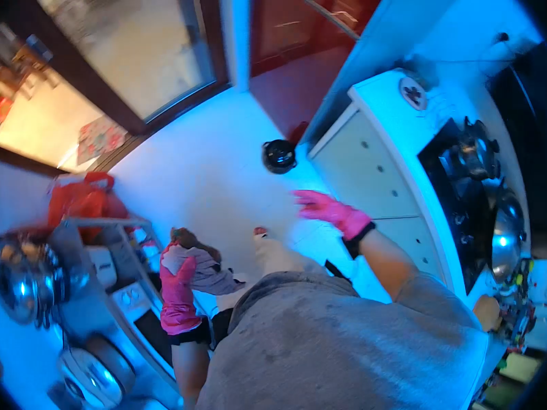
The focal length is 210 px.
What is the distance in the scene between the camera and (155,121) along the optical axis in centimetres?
155.6

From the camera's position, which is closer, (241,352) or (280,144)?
(241,352)

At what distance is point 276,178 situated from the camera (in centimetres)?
129.2

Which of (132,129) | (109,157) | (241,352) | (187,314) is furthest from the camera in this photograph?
(132,129)

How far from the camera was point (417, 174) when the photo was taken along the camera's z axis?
1.936 ft

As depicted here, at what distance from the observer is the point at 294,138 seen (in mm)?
1200

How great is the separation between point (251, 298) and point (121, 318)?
0.53 m

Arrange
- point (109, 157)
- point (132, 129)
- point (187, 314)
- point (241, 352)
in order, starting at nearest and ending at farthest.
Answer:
point (241, 352) → point (187, 314) → point (109, 157) → point (132, 129)

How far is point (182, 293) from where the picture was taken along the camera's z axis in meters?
0.35

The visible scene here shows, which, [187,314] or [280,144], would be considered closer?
[187,314]

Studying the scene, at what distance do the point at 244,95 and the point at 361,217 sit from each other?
3.908 feet

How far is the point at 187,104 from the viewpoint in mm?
1559

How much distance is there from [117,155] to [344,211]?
4.970 ft

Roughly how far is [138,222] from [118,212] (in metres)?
0.15

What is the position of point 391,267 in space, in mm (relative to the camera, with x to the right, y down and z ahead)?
(241, 127, 365)

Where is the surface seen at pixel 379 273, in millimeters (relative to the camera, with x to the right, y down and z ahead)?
(222, 143, 381)

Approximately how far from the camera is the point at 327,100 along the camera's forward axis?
76.3 centimetres

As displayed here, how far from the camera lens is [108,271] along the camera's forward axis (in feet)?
2.26

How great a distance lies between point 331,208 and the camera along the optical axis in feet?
1.57

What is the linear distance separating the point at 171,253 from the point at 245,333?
21.7 cm

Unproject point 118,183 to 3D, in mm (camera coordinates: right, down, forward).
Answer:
(-1051, -142, 1140)

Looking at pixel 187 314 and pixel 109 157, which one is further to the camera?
pixel 109 157

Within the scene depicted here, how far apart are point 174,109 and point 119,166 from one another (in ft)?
2.32
